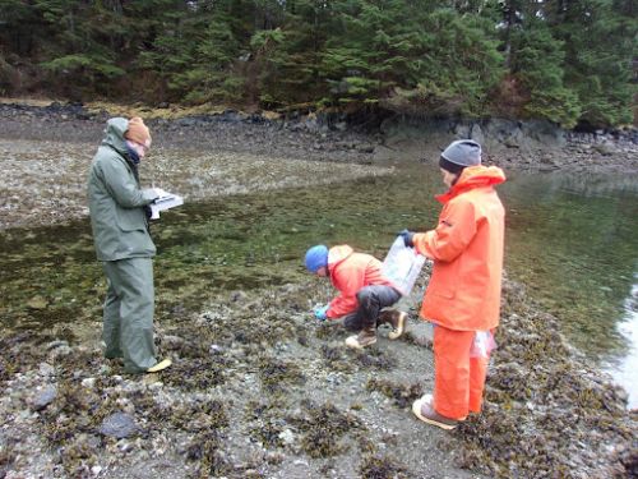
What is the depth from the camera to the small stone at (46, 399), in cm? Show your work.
Edges: (55, 387), (33, 409)
True size across the line of sight ~ 27.2 cm
Apparent size = sqrt((55 - 33)**2 + (409 - 387)**2) = 31 px
Focal length ~ 500 px
Depth = focal length * true size / apparent size = 500 * 27.2 / 31 = 438.7 cm
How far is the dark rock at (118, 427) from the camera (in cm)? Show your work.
Edges: (99, 427), (138, 427)
True size across the line of sight ~ 31.7 cm
Apparent size = 138 - 99 = 39 px
Depth = focal length * true size / apparent size = 500 * 31.7 / 39 = 406.4 cm
